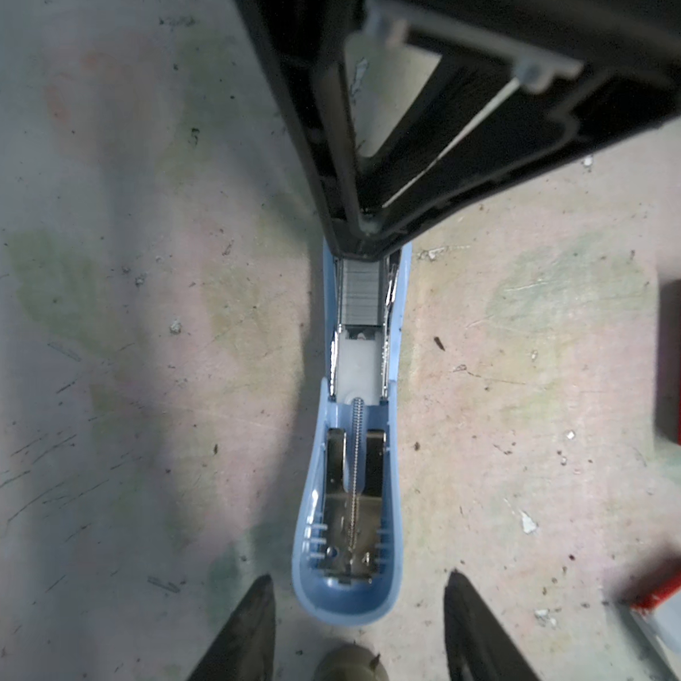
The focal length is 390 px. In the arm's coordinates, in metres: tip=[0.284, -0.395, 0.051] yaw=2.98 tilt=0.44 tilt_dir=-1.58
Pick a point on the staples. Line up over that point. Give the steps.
Staples: at (361, 300)
Where the gripper would land: (356, 571)
Error right in the picture ≈ 0.000 m
Error up in the picture ≈ 0.069 m
Picture right, in the arm's axes = (cos(yaw), sin(yaw)) = (cos(2.98), sin(2.98)) = (-0.987, 0.161)
Picture up, in the arm's axes = (-sin(yaw), cos(yaw)) = (-0.161, -0.987)
Move = error right · picture right + error up · picture up = 0.000 · (-0.987, 0.161) + 0.069 · (-0.161, -0.987) = (-0.011, -0.068) m
New position = tip + move = (0.284, -0.395) + (-0.011, -0.068) = (0.273, -0.463) m
Distance to move = √((-0.011)² + (-0.068)²) = 0.069 m
Lined up before the move (within 0.02 m)? 0.069 ≥ 0.02, so no
